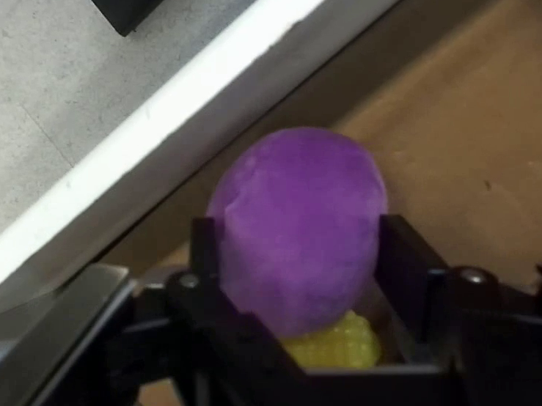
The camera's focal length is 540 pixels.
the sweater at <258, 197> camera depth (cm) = Sweater not found
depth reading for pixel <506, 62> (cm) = 19.4
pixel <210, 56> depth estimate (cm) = 13.9
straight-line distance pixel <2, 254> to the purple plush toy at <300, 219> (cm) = 9.0
